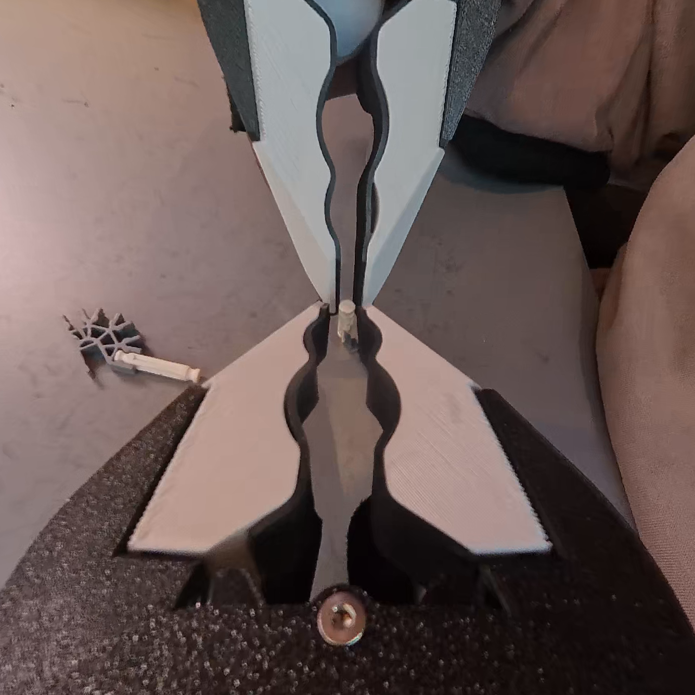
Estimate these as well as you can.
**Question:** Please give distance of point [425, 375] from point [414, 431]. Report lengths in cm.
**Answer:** ~2.0cm

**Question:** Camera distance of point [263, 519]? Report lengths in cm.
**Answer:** ~6.7cm

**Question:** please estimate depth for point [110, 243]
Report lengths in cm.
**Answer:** ~19.9cm

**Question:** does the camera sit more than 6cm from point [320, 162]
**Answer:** Yep

